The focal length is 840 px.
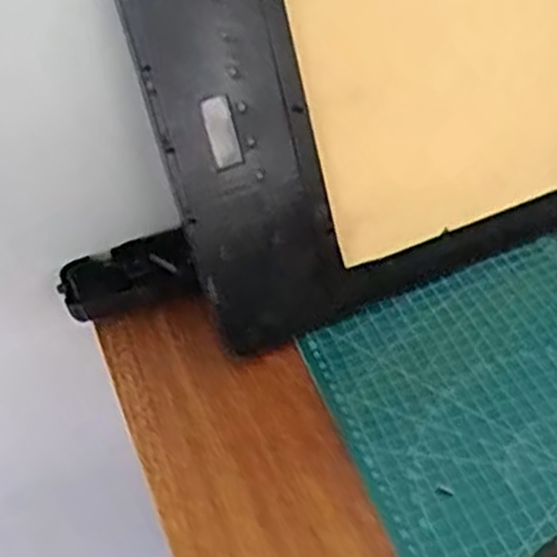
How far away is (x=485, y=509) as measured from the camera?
442 millimetres

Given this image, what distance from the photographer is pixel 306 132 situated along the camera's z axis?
1.690 ft

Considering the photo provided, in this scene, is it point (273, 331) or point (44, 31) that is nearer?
point (44, 31)

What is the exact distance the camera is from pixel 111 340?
22.13 inches

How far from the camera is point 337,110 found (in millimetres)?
518

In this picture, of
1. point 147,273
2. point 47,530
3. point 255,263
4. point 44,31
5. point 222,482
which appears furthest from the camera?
point 47,530

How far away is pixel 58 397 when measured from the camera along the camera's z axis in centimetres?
77.0

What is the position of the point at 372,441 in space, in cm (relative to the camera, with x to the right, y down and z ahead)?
(5.5, 9.4, 48.4)

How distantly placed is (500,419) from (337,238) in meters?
0.152

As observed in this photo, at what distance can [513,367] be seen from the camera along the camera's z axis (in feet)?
1.704

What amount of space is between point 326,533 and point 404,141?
0.253 metres

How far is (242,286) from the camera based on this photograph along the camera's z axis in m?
0.533

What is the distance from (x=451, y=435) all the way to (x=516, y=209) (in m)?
0.195

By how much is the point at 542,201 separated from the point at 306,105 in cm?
20.5

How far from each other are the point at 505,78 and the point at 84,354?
42.6 cm

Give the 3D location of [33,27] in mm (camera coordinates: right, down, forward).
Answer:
(-121, -124, 421)

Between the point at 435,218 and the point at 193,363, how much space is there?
0.191 meters

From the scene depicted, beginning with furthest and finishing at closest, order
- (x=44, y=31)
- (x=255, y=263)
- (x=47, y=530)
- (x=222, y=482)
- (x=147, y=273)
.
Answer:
(x=47, y=530) → (x=147, y=273) → (x=255, y=263) → (x=222, y=482) → (x=44, y=31)

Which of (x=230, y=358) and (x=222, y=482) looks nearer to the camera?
(x=222, y=482)

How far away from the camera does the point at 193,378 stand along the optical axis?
535 millimetres

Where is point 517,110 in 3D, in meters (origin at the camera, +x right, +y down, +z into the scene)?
(0.165, -0.116, 0.571)

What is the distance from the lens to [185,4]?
18.69 inches
